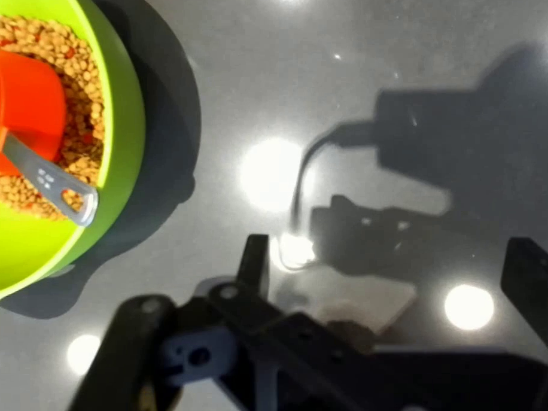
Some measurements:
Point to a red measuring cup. [29, 104]
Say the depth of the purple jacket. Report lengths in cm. not found
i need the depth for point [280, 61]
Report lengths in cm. 27.6 centimeters
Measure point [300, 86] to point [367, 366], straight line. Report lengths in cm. 22.0 centimeters
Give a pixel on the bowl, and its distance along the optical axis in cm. [125, 110], 21.5 centimeters
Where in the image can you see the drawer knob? no drawer knob in this image
